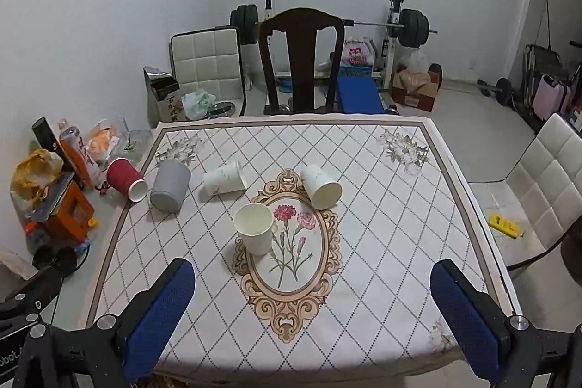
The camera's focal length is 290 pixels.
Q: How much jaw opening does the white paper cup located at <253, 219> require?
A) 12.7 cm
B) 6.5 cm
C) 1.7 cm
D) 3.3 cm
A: B
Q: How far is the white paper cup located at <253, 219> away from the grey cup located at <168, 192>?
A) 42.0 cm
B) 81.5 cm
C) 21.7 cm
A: C
